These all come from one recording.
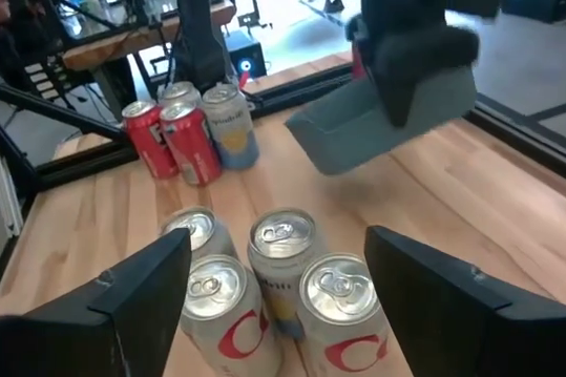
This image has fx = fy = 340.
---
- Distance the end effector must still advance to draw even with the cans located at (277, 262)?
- 114 mm.
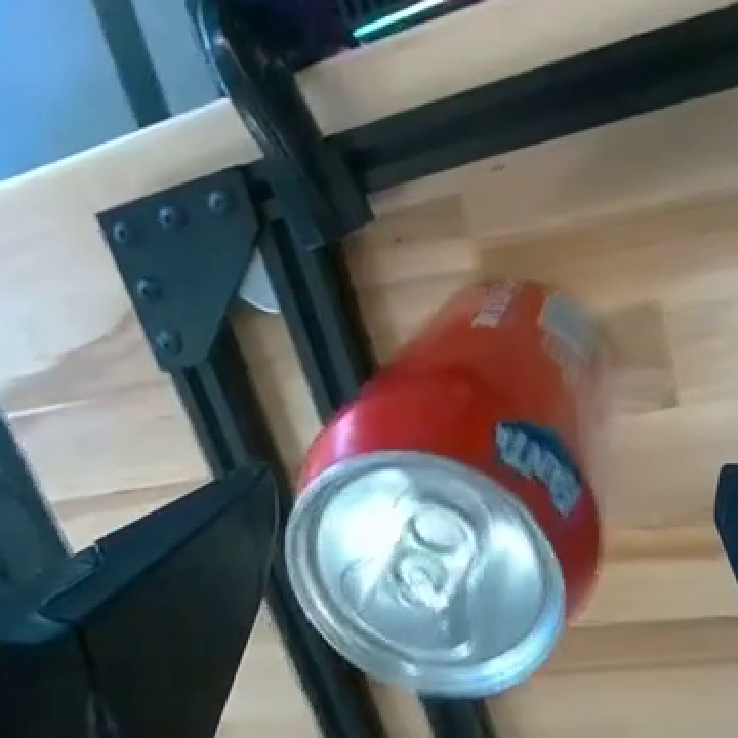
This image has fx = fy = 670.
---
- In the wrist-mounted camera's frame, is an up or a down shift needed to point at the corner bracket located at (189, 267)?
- Up.
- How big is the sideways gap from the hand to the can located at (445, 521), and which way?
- Left by 9 mm.
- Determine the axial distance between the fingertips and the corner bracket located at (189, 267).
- 130 mm.
